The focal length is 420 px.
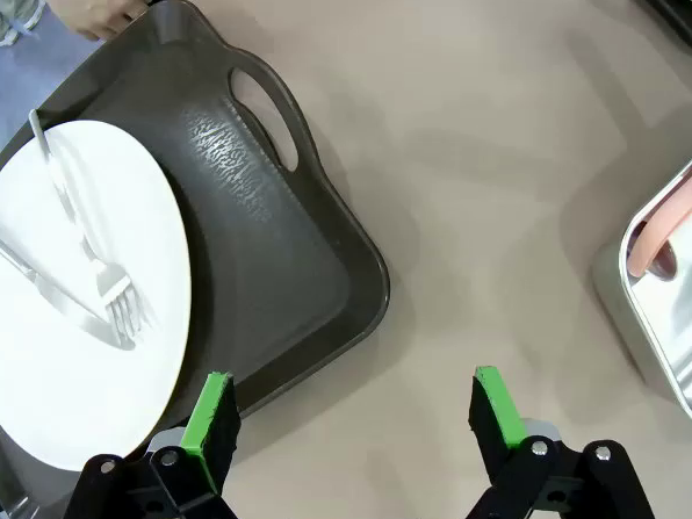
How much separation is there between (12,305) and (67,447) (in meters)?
0.128

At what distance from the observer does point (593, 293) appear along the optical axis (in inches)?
8.83

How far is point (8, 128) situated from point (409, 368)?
190.4 cm

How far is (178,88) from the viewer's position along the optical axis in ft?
0.898

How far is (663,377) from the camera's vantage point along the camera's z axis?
0.169 metres

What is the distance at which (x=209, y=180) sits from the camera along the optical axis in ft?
0.858

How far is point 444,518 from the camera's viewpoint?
0.718 feet

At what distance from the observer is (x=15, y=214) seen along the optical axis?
0.275 m

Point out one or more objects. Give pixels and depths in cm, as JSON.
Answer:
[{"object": "fork", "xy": [94, 259], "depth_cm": 26.0}, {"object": "knife", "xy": [36, 281], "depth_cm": 26.0}, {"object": "round white plate", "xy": [83, 362], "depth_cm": 25.2}]

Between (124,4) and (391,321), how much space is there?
1.024ft

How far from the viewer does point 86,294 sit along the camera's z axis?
259mm

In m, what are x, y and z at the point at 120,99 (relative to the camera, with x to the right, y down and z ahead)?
(-0.176, -0.125, 0.280)

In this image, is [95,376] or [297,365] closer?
[297,365]

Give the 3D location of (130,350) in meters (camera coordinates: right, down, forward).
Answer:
(-0.139, 0.058, 0.243)

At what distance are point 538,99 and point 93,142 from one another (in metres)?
0.304

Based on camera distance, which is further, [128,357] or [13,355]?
[13,355]

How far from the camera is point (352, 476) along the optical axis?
9.02 inches
